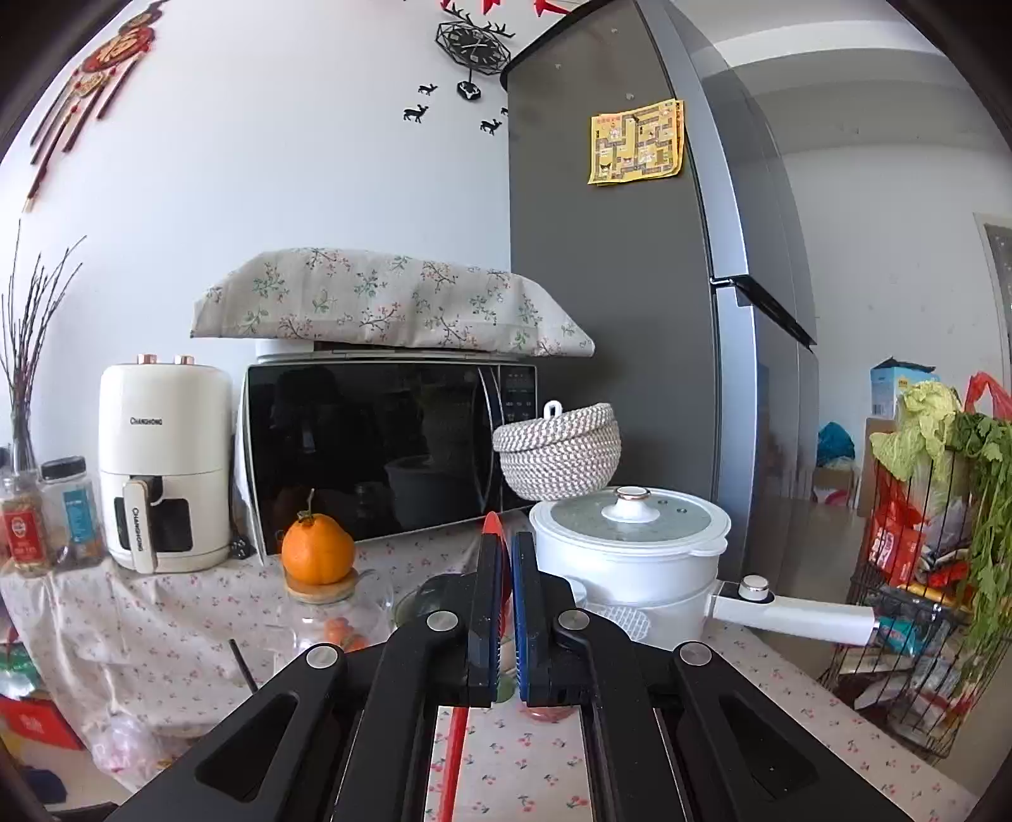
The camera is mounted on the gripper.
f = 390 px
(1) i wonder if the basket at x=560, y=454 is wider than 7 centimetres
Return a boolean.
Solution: true
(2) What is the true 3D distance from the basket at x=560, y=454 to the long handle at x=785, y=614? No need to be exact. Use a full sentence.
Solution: The distance from the basket at x=560, y=454 to the long handle at x=785, y=614 is 32 centimetres.
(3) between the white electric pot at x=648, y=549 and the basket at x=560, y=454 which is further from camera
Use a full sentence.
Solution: For the white electric pot at x=648, y=549 versus the basket at x=560, y=454, the deeper object is the basket.
